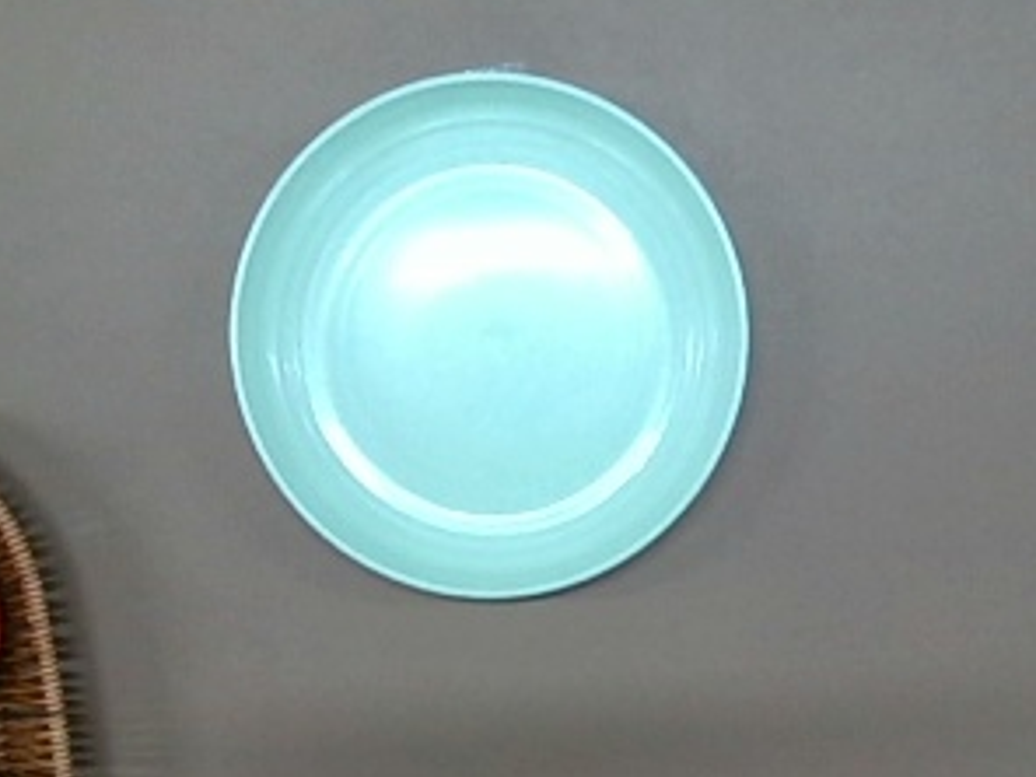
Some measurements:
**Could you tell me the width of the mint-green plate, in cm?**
about 19.7 centimeters

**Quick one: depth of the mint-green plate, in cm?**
about 53.3 centimeters

